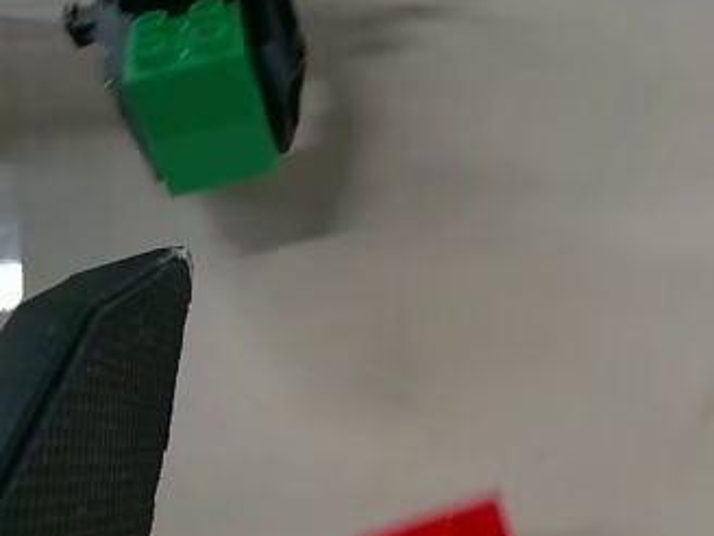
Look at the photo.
Query: Is the surface at (20,162) farther from the camera than the surface at (388,399), or is it the other way around?
a) the surface at (388,399)
b) the surface at (20,162)
Result: b
Query: Could you estimate how far the surface at (488,44) is from the camera?
a) 641 mm
b) 311 mm
Result: b
Query: The surface at (375,393) farther than the surface at (112,356) by?
a) 73 mm
b) 143 mm
Result: b
Query: How far away from the viewer does the surface at (377,330) sit?
a) 235 mm
b) 487 mm
c) 1008 mm
d) 2087 mm
Result: a
Query: what depth is the surface at (405,334) at
a) 232 mm
b) 121 mm
Result: a
Query: How far off is the surface at (405,334) from the surface at (20,162)?
a) 239 mm
b) 165 mm
Result: b
Query: Give me the direct distance from the surface at (488,44) to the surface at (388,399).
a) 672 mm
b) 152 mm
c) 320 mm
Result: b
Query: How far apart, point to point, are the surface at (112,356) and the surface at (377,330)?
a) 74 mm
b) 109 mm
c) 159 mm
d) 51 mm
Result: c
